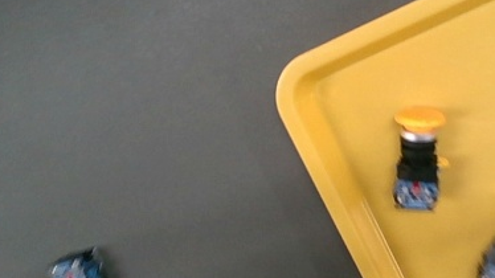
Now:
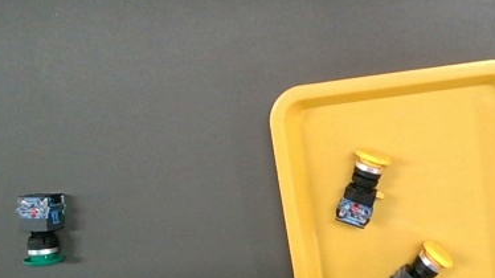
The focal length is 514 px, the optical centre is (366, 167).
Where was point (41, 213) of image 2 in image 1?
[77, 277]
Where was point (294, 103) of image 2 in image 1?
[301, 79]
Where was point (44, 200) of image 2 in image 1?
[75, 262]
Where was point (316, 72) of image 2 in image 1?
[318, 28]
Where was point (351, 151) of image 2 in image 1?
[391, 118]
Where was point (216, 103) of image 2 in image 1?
[214, 104]
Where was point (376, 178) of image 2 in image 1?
[431, 144]
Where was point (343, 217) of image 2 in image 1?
[404, 203]
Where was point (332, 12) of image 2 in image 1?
out of view
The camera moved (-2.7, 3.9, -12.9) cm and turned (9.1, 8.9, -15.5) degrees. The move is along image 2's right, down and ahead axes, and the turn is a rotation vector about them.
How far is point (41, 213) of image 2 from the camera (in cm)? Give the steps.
Match in image 1: (77, 277)
Lens distortion: small
Without the rotation = (77, 277) rotated by (-9.1, -8.9, 15.5) degrees = (-88, 276)
Parallax in x = -88 − 41 = -129 px
Pixels from centre = -88 − 366 = -454 px
Depth = (focal length × move right − pixels from centre × move ahead) ÷ parallax = (514 × (-2.7) − (-454) × (-12.9)) ÷ (-129) = (-1387.8 − 5856.6) ÷ (-129) = -7244.4 ÷ (-129) = 56.2 cm
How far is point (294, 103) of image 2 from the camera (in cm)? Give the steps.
Match in image 1: (301, 79)
Lens distortion: small
Without the rotation = (301, 79) rotated by (-9.1, -8.9, 15.5) degrees = (236, 134)
Parallax in x = 236 − 294 = -58 px
Pixels from centre = 236 − 366 = -130 px
Depth = (focal length × move right − pixels from centre × move ahead) ÷ parallax = (514 × (-2.7) − (-130) × (-12.9)) ÷ (-58) = (-1387.8 − 1677) ÷ (-58) = -3064.8 ÷ (-58) = 52.8 cm
